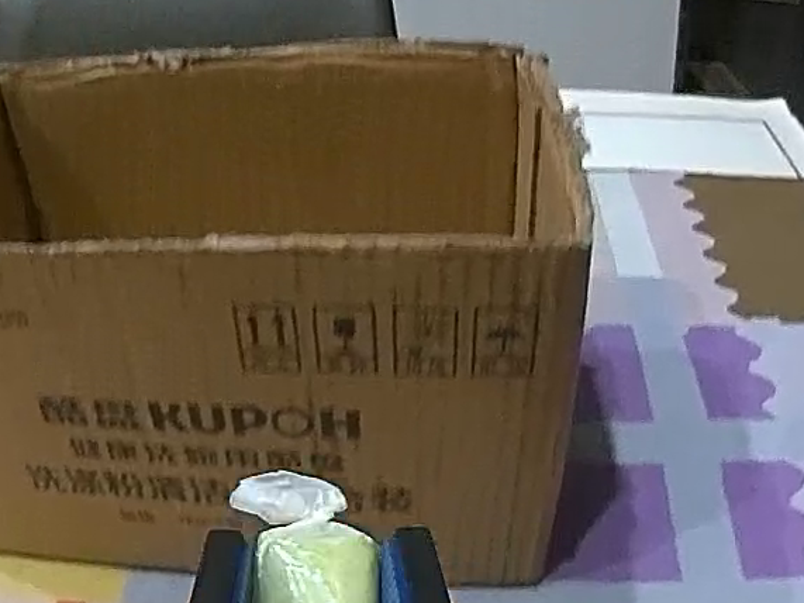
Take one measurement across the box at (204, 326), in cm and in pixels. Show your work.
True size: about 20.2 cm
Edges: (193, 566), (218, 52)
Apparent size = sqrt((218 - 193)^2 + (566 - 52)^2) = 515 px
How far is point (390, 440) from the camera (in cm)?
25.6
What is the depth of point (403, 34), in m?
1.397
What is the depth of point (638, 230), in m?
0.486
